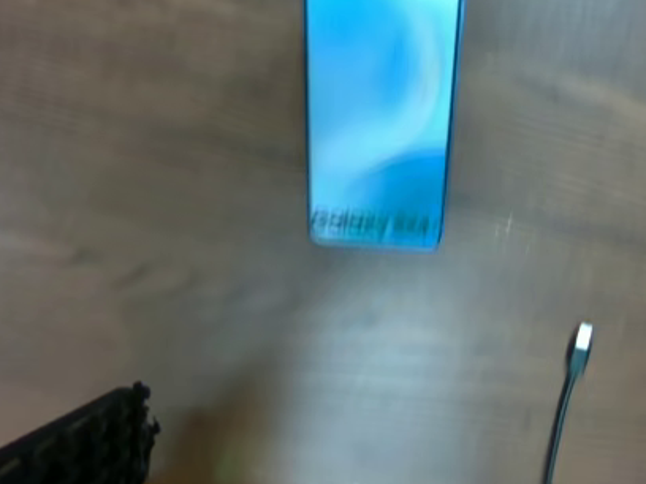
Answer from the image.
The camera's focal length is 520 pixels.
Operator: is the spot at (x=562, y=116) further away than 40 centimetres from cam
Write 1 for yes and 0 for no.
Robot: 0
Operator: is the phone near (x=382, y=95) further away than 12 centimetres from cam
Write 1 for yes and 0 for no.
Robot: 1
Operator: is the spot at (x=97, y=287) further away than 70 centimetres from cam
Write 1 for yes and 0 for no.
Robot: 0
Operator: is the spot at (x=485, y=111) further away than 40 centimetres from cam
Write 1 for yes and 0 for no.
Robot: 0
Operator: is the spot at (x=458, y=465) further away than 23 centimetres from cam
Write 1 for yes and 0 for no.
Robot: 1
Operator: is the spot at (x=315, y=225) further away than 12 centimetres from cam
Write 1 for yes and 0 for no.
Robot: 1
